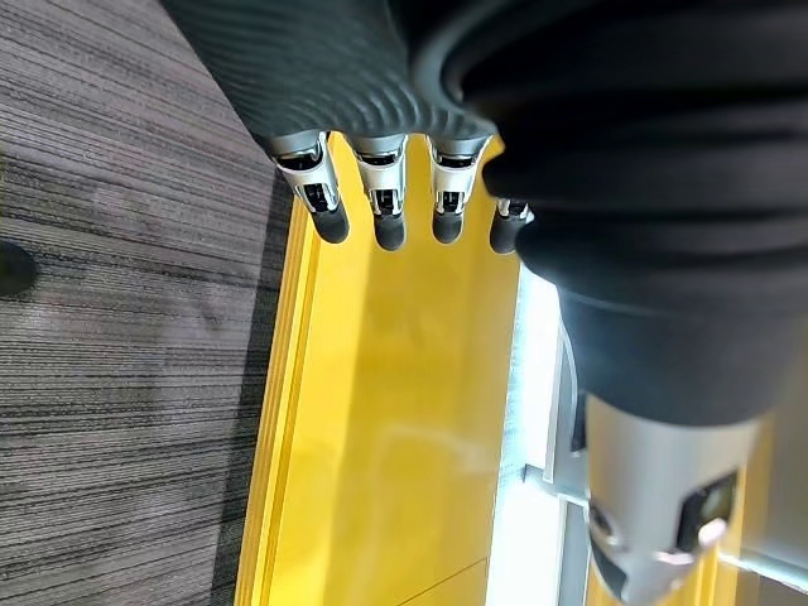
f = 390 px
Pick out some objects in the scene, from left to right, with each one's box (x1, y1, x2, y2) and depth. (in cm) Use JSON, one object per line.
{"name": "black round object", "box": [312, 202, 350, 244], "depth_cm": 16.9}
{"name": "black round object", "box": [374, 212, 407, 251], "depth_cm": 18.7}
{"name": "black round object", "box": [432, 211, 463, 245], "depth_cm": 18.9}
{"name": "black round object", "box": [490, 210, 526, 255], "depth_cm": 16.9}

